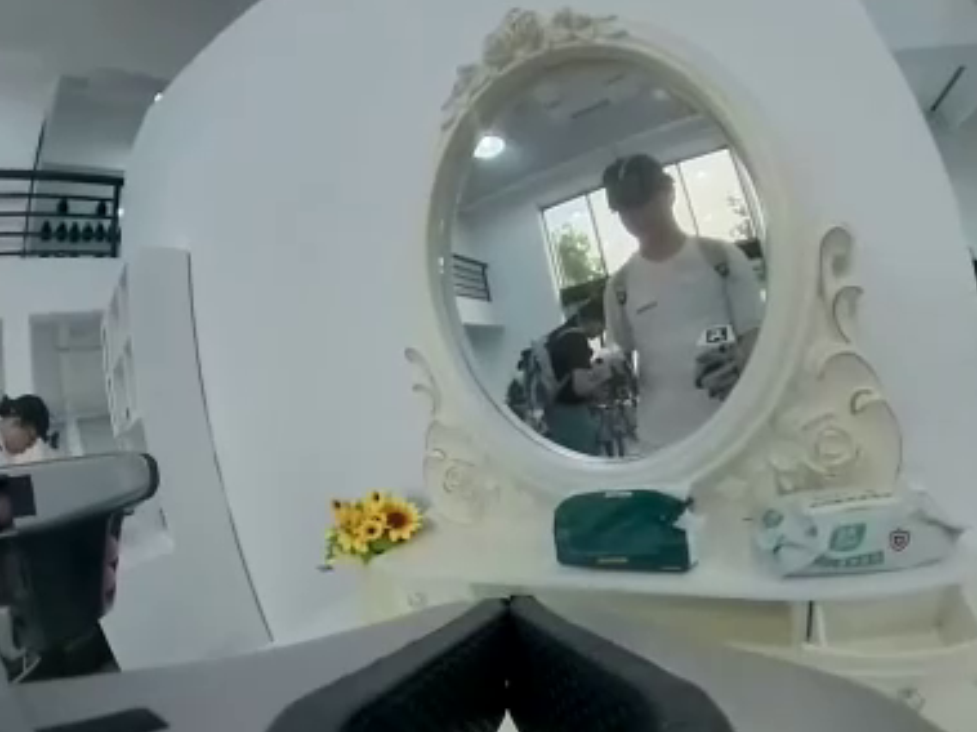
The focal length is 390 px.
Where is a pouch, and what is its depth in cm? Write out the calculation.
Location: (622, 527)
Edge pixels: (552, 532), (689, 532)
Span in the image = 689 - 552 = 137 px
Real span ~ 14.9 cm
Distance = focal length * real span / span in the image = 390 * 14.9 / 137 = 42.4 cm
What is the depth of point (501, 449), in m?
0.555
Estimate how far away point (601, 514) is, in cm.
41.7
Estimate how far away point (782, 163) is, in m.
0.327
